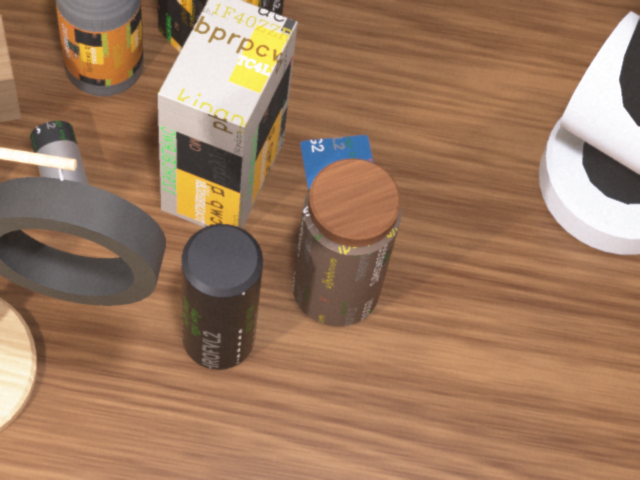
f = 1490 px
Range to pixel (461, 207)?
Options: 41 cm | 115 cm | 68 cm | 194 cm
115 cm
How far back from the lens is the can at (220, 295)?
Options: 62 cm | 148 cm | 96 cm | 40 cm
96 cm
What's the distance to pixel (338, 315) from the camera position?
Options: 163 cm | 107 cm
107 cm
